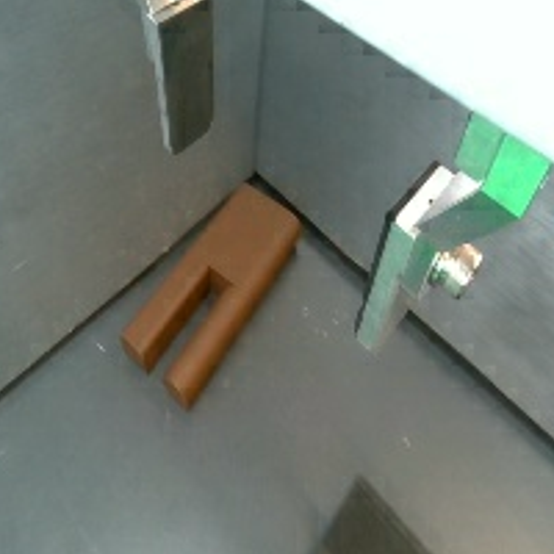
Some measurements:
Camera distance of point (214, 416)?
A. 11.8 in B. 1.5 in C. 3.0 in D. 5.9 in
A.
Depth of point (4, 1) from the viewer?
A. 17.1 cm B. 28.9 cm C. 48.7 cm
B.
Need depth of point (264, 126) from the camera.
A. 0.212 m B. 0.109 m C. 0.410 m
C.
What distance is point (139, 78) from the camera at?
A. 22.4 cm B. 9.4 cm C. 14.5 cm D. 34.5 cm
D.
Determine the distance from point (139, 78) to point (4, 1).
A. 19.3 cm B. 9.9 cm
B.
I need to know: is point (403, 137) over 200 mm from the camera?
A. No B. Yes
B.
